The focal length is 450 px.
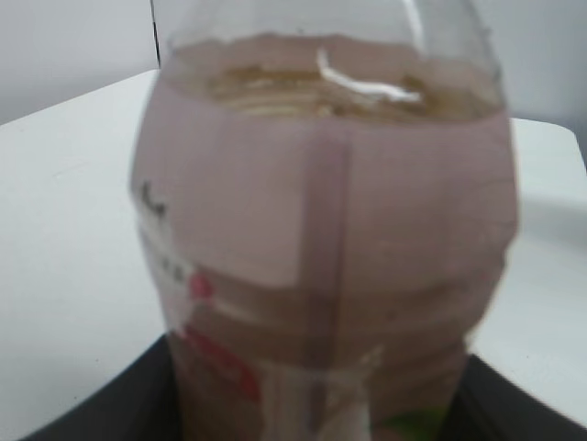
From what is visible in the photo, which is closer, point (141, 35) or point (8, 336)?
point (8, 336)

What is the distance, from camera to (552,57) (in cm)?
43.8

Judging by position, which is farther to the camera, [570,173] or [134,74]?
[134,74]

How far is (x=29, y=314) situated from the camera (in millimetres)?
233

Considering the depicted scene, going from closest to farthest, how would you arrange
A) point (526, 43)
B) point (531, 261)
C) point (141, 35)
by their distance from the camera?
point (531, 261) → point (526, 43) → point (141, 35)

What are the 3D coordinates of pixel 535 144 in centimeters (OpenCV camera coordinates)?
(22.6, -5.7, 42.6)

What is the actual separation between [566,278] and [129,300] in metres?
0.249

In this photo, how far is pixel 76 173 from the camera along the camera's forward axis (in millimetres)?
360

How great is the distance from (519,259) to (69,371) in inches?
10.06

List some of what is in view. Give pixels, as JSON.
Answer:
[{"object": "bottle", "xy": [321, 231]}]

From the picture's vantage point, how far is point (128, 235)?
29.4cm

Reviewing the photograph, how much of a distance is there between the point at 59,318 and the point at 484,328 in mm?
217

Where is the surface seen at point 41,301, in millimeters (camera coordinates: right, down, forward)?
(-133, 51, 241)

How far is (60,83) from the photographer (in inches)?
20.75

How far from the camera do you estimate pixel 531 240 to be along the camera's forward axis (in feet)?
0.977

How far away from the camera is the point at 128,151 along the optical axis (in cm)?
39.9

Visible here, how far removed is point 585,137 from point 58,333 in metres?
0.493

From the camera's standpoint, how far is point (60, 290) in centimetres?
24.9
